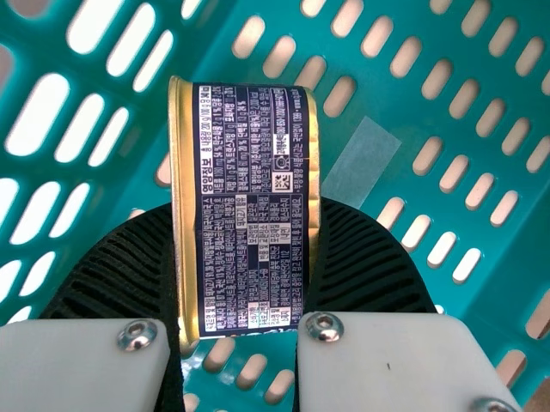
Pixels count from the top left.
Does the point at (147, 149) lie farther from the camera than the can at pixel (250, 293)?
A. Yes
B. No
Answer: A
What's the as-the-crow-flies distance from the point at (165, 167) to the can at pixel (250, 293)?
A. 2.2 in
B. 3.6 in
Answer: B
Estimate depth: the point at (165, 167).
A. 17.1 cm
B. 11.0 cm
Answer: A
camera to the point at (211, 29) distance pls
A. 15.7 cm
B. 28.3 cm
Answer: A
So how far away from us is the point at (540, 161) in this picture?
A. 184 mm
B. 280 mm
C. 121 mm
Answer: A
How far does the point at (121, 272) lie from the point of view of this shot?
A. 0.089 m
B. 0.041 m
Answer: A
